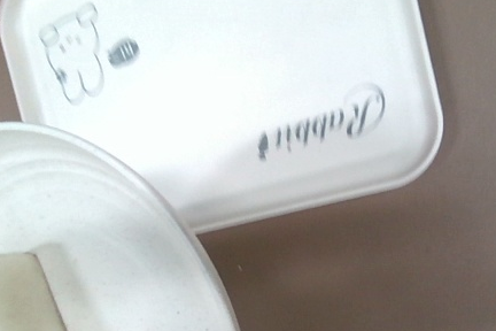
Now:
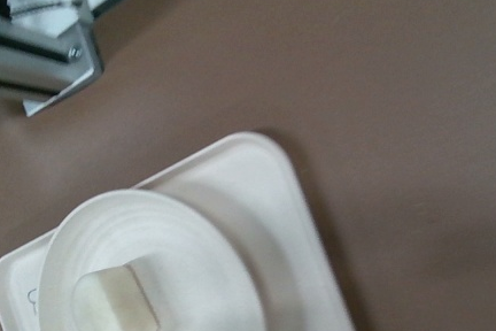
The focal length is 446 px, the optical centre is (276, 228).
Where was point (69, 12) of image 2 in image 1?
out of view
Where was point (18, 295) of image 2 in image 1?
[28, 36]
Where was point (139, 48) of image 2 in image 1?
out of view
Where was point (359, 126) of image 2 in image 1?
out of view
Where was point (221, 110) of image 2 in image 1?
out of view
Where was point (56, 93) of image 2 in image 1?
out of view
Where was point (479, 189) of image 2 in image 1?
out of view
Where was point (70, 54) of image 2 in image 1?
out of view
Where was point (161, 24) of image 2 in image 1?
out of view
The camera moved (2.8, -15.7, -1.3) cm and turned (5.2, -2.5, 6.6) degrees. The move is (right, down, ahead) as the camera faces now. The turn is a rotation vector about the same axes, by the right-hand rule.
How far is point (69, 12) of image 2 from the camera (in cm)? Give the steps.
Match in image 1: out of view, so can't triangulate
Depth ≈ 32.0 cm
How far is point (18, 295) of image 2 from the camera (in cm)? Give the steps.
Match in image 1: (28, 36)
Lens distortion: small
With the camera's turn undone = (28, 36) rotated by (-5.2, 2.5, -6.6) degrees = (43, 113)
Parallax in y = 113 - 295 = -182 px
Pixels from centre = 113 - 228 = -115 px
Depth = (focal length · move down - pixels from centre · move ahead) / parallax = (446 · (-15.7) - (-115) · (-1.3)) / (-182) = (-7002.2 - 149.5) / (-182) = -7151.7 / (-182) = 39.3 cm
